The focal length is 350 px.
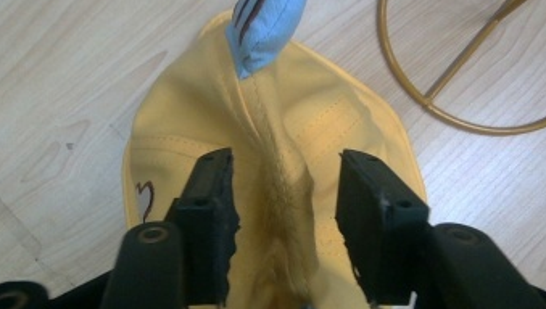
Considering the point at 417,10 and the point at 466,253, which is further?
the point at 417,10

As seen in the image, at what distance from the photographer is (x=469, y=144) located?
0.24 meters

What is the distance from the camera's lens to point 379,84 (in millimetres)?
247

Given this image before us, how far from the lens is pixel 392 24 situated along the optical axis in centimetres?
25.2

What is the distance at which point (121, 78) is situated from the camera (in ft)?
0.80

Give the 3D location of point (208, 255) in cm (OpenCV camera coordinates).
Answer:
(-1.5, 2.3, 7.7)

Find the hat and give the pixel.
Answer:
(292, 135)

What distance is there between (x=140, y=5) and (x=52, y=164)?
0.13m

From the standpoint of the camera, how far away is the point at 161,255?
0.210ft

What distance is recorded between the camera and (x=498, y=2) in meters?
0.26

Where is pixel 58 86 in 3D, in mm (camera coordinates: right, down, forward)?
(-151, -48, 240)

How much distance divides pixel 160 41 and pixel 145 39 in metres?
0.01

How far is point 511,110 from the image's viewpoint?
0.811ft

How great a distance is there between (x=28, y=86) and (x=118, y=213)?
0.368 feet

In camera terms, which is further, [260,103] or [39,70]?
[39,70]

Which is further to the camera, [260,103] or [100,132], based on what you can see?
[100,132]

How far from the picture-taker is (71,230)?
229 millimetres

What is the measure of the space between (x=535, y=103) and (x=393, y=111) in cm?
9.9
